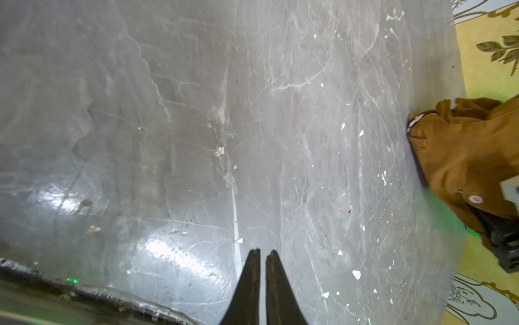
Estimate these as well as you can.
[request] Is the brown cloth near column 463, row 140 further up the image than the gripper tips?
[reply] Yes.
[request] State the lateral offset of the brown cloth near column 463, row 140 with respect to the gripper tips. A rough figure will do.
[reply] Should be 13 in right.
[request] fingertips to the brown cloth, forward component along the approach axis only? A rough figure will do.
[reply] 8 in more.
